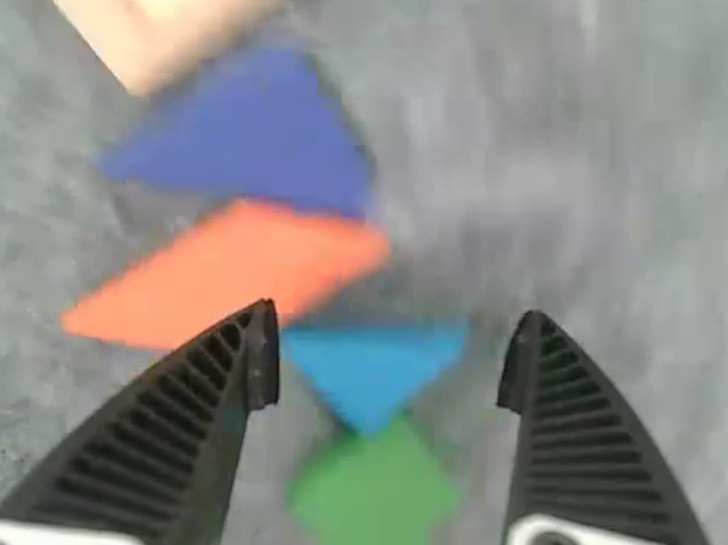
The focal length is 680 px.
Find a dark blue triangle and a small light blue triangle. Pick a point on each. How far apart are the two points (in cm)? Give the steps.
Dark blue triangle: at (250, 135), depth ~ 15.0 cm
Small light blue triangle: at (375, 369), depth ~ 17.3 cm
Difference across the image ~ 6.4 cm
Depth difference = 17.3 - 15.0 = 2.3 cm
Total distance = sqrt(difference across the image**2 + depth difference**2) = sqrt(6.4**2 + 2.3**2) = 6.8 cm
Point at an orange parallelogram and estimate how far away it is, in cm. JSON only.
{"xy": [235, 277], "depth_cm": 15.6}
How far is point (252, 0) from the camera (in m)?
0.145
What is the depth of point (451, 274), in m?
0.178
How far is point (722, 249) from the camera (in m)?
0.195
